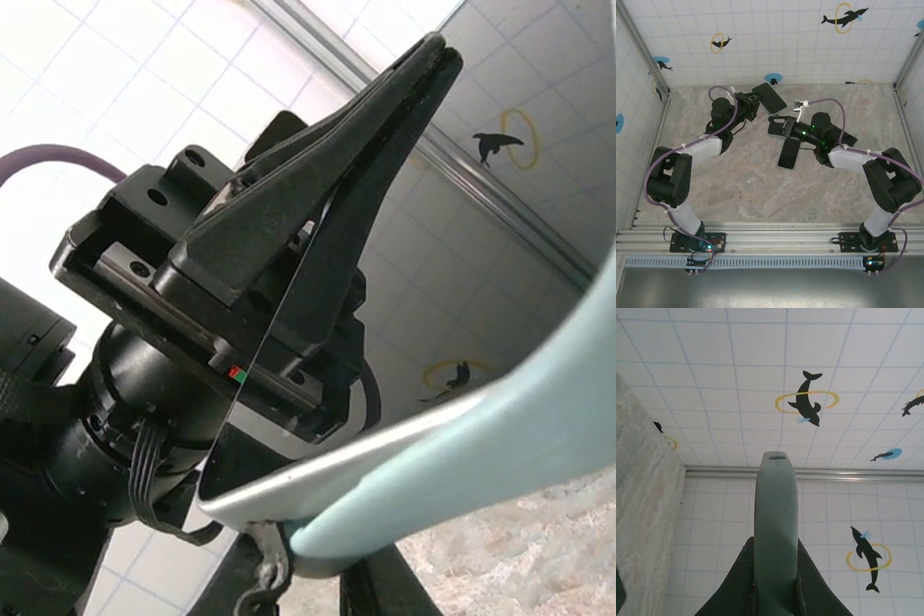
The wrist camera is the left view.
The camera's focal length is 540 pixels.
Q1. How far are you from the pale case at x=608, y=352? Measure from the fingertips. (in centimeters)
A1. 6 cm.

